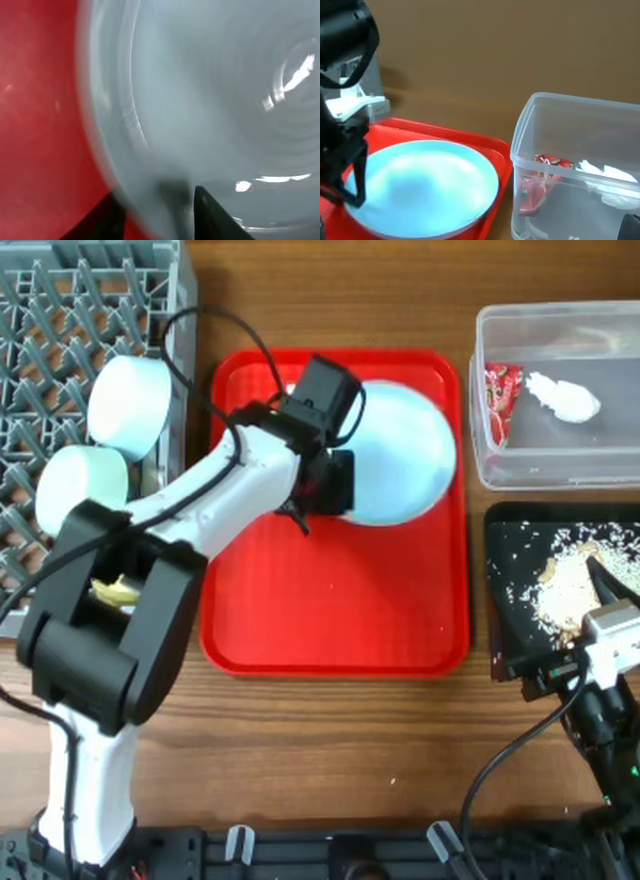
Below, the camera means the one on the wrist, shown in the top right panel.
Which way is the plate @ (427, 182) from the fingertips, left or right, and how far? (in cm) No need to be exact.
Answer:
left 6
Moving forward 20 centimeters along where it's aimed, does the hand stay short of the plate @ (427, 182)?
Answer:
yes
